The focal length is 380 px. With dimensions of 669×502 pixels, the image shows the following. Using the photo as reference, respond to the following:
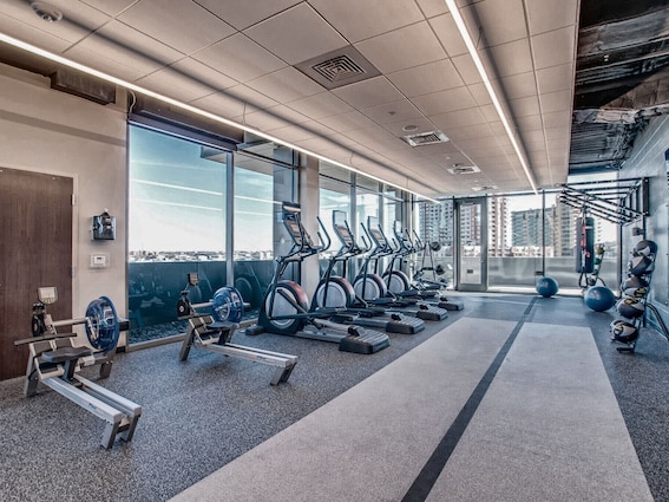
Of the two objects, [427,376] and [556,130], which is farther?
[556,130]

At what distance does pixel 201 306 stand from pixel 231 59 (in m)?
2.77

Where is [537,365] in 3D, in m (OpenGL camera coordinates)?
(2.24, -1.26, -4.23)

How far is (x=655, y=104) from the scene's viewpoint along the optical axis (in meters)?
4.66

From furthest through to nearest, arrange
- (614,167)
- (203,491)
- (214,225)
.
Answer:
(614,167) > (214,225) > (203,491)

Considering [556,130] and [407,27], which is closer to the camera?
[407,27]

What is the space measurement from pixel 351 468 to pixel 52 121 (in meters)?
4.64

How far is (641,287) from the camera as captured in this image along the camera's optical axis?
4.94 metres

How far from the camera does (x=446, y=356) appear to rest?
4623 millimetres

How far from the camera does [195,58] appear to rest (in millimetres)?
3730

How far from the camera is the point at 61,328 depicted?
4281 mm

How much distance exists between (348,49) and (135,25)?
1.81 metres

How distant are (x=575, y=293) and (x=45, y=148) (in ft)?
39.1

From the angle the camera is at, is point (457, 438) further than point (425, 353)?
No

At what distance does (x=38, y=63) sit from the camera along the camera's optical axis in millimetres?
4016

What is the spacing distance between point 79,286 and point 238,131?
10.8 feet

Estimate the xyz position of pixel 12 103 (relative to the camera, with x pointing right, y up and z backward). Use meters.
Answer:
(-3.30, 1.51, -3.94)

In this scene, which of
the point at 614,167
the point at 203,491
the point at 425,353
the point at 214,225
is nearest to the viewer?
the point at 203,491

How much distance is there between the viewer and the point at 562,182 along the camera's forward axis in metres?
9.49

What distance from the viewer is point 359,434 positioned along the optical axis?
2.66 metres

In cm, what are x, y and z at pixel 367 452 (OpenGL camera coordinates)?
(21, -127, -241)

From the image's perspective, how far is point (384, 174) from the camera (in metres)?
8.87

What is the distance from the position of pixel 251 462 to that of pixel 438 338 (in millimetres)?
3832
